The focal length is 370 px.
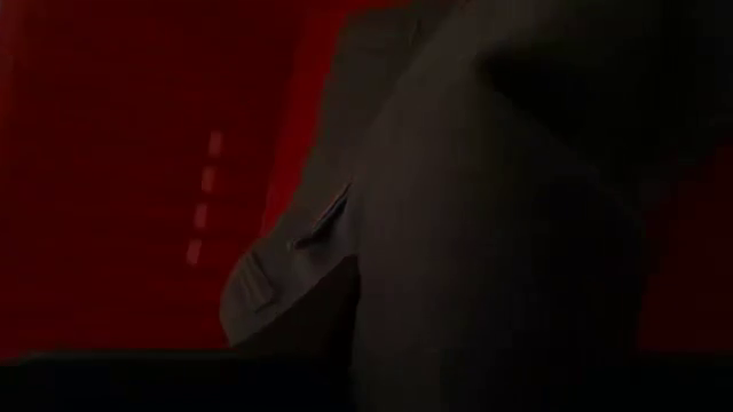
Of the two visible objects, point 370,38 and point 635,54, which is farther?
point 370,38

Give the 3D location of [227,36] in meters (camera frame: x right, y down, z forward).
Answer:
(-0.116, -0.141, 0.302)

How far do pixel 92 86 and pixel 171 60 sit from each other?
2.22 inches

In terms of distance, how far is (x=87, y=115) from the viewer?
9.92 inches

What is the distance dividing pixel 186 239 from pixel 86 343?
100 millimetres

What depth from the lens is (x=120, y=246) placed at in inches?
10.96

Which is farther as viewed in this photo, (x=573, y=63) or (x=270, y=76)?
(x=270, y=76)

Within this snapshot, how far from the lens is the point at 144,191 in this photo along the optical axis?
0.929 ft

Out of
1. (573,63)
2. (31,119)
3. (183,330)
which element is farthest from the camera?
(183,330)

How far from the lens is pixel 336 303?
0.074 meters

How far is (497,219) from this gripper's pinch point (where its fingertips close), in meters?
0.046

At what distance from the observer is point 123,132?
0.267 meters

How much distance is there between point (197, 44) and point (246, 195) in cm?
12.9

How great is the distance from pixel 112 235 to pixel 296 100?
18.3 cm

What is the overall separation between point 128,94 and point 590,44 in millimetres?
289

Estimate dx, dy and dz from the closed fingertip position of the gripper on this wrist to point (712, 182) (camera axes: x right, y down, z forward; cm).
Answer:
(10.2, -2.7, 1.1)

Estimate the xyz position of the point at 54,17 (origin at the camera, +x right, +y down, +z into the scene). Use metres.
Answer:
(-0.200, -0.120, 0.234)

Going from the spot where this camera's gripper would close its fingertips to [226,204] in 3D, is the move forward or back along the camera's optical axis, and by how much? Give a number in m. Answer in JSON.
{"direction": "forward", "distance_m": 0.219}

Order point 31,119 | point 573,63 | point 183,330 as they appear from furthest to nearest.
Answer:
point 183,330 → point 31,119 → point 573,63

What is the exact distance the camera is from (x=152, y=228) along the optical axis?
0.292m

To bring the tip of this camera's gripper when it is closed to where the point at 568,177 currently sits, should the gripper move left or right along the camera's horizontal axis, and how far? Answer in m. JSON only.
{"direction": "right", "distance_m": 0.030}

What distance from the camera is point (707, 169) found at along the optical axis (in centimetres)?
12.1

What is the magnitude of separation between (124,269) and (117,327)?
1.81 inches

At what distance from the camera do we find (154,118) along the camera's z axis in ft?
0.915

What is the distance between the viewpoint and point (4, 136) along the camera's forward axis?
0.228m

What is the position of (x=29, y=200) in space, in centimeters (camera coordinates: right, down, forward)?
(-22.2, -0.4, 24.0)

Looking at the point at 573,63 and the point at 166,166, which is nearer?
the point at 573,63
